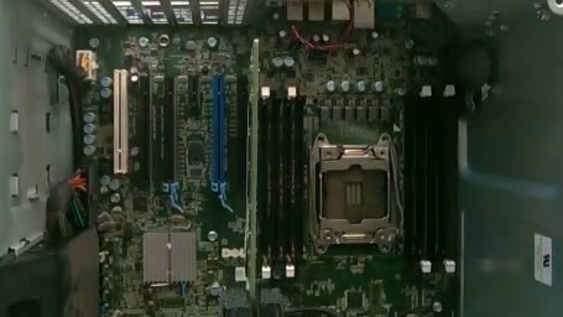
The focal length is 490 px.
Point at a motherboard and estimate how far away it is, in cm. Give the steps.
Location: (283, 178)
Endpoints: (90, 179), (453, 176)
Span in the image = √((453 − 90)² + (179 − 176)²) = 363 px
Real span ≈ 30.9 cm
Distance = focal length × real span ÷ span in the image = 490 × 30.9 ÷ 363 = 41.7 cm
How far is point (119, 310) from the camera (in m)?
0.413
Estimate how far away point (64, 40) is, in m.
0.388
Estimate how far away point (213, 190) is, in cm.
40.5
